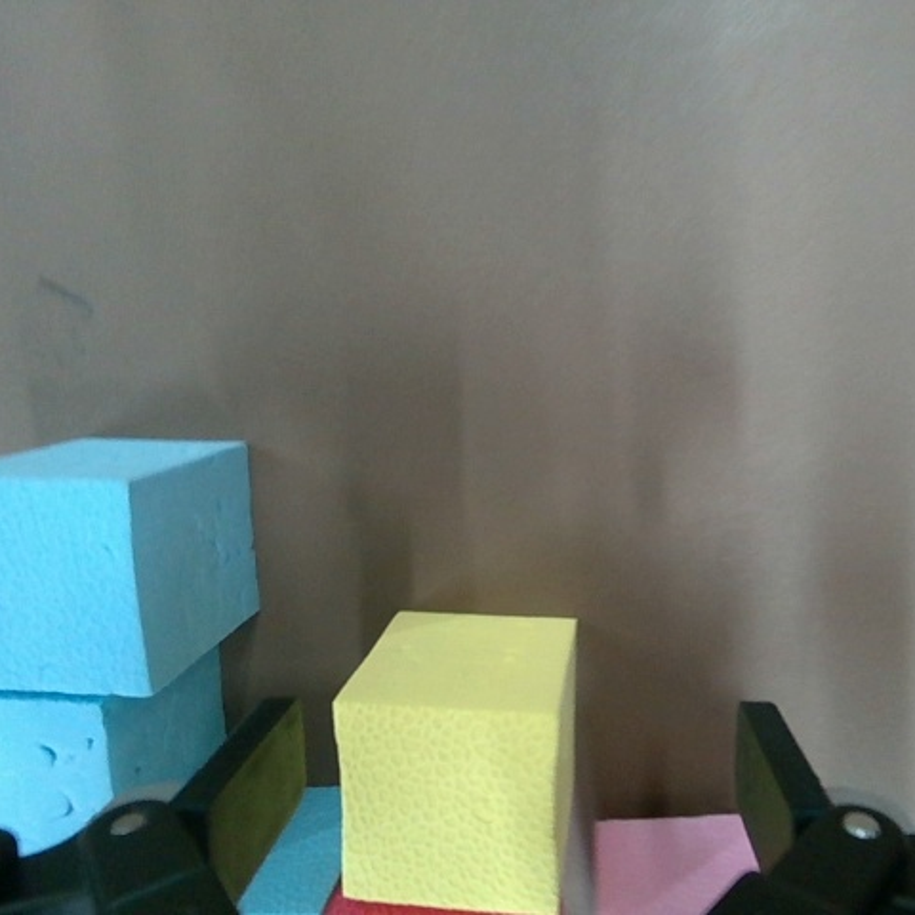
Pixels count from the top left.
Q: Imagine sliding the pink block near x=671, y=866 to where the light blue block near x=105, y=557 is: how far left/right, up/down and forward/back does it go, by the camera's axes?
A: left 6 in, up 5 in, back 3 in
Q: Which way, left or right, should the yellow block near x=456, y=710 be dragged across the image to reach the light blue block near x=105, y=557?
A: left
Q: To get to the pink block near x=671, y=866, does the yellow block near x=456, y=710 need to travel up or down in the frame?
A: down
